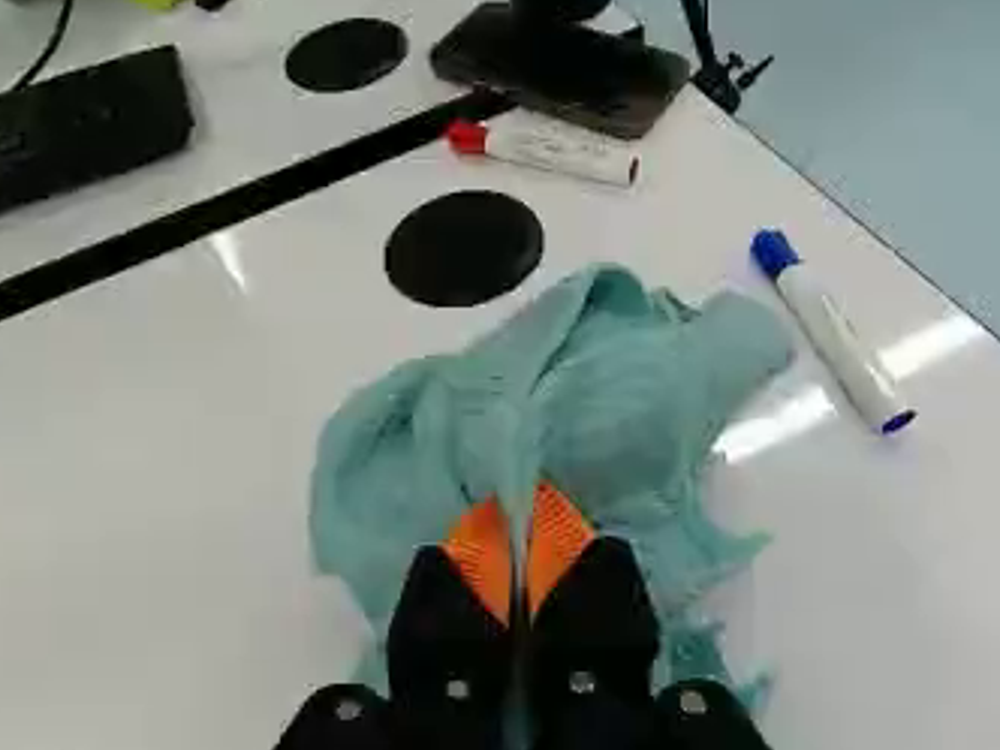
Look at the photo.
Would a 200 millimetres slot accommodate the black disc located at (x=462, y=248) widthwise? yes
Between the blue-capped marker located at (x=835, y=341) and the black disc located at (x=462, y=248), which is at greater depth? the black disc
